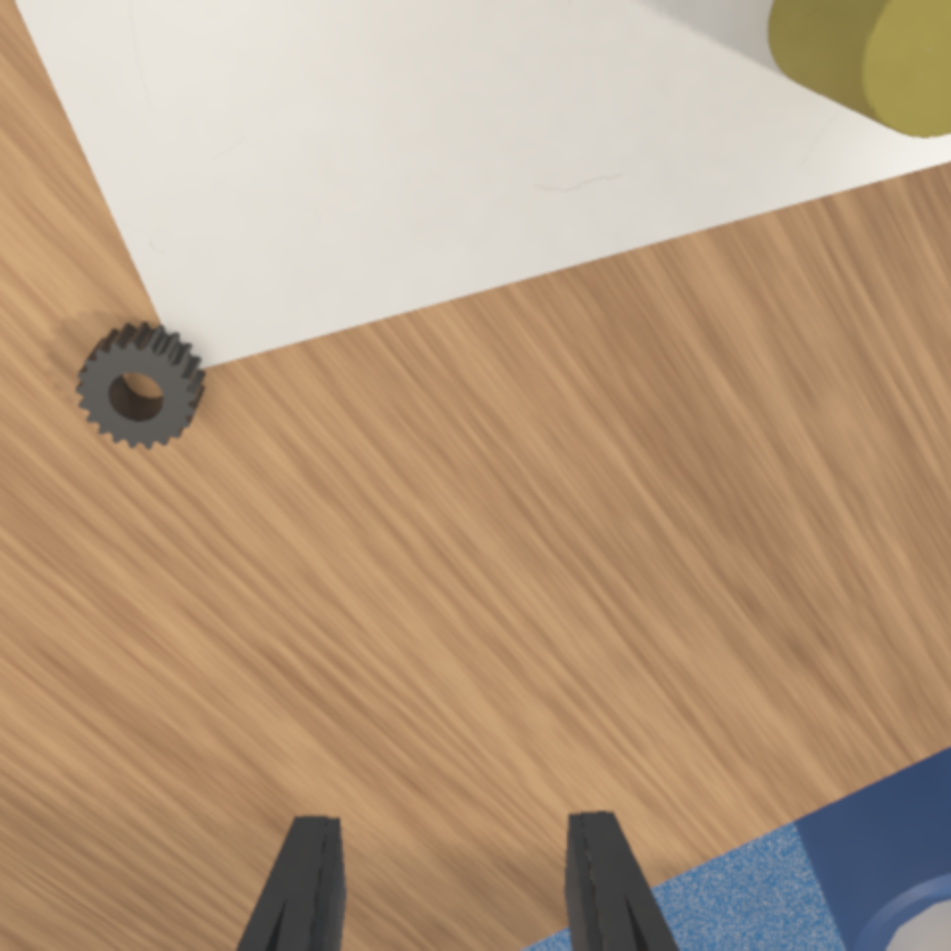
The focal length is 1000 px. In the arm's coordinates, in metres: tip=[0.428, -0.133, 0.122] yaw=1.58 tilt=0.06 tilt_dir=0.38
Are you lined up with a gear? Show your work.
Gear: pixel (129, 405)
Spot straight below the gripper: (433, 337)
Offset right in the picture ~ -0.086 m
Offset up in the picture ~ -0.015 m
Picture right, in the arm's axes = (cos(yaw), sin(yaw)) = (cos(1.58), sin(1.58)) = (-0.009, 1.000)
Picture up, in the arm's axes = (-sin(yaw), cos(yaw)) = (-1.000, -0.009)
Move = offset right * picture right + offset up * picture up = -0.086 * (-0.009, 1.000) + (-0.015) * (-1.000, -0.009) = (0.016, -0.086) m
Target = tip + move = (0.428, -0.133) + (0.016, -0.086) = (0.444, -0.219) m
Length of the move = sqrt(0.016**2 + (-0.086)**2) = 0.087 m
Lined up (within 0.02 m)? 0.087 >= 0.02, so no
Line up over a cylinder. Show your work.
Cylinder: pixel (904, 56)
Spot straight below the gripper: (433, 337)
Offset right in the picture ~ 0.091 m
Offset up in the picture ~ 0.080 m
Picture right, in the arm's axes = (cos(yaw), sin(yaw)) = (cos(1.58), sin(1.58)) = (-0.009, 1.000)
Picture up, in the arm's axes = (-sin(yaw), cos(yaw)) = (-1.000, -0.009)
Move = offset right * picture right + offset up * picture up = 0.091 * (-0.009, 1.000) + 0.080 * (-1.000, -0.009) = (-0.081, 0.090) m
Target = tip + move = (0.428, -0.133) + (-0.081, 0.090) = (0.347, -0.043) m
Length of the move = sqrt((-0.081)**2 + 0.090**2) = 0.121 m
Lined up already (within 0.02 m)? 0.121 >= 0.02, so no
